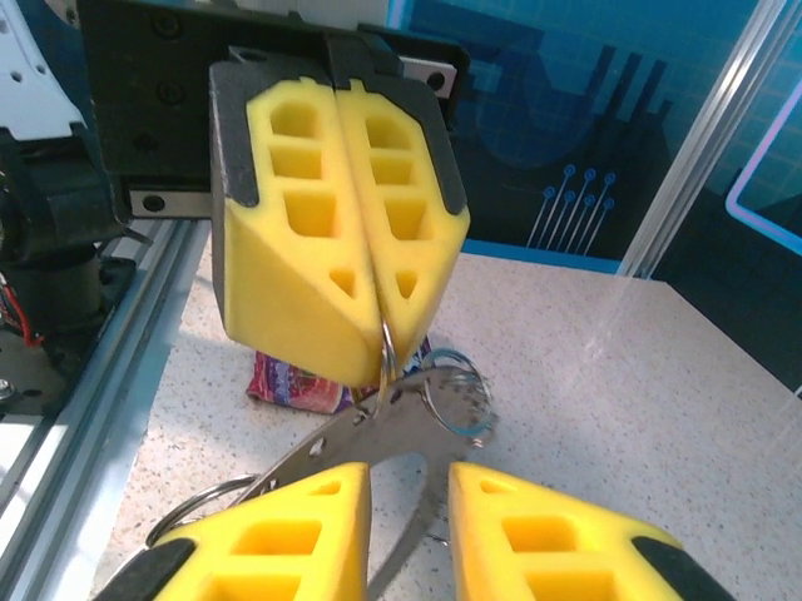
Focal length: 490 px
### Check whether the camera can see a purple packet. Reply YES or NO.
YES

